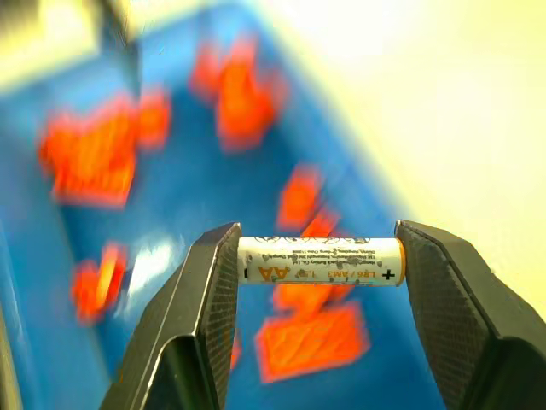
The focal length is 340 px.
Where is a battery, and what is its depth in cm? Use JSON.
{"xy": [268, 260], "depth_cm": 9.6}
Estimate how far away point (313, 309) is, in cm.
19.3
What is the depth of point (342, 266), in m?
0.09
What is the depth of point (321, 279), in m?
0.10
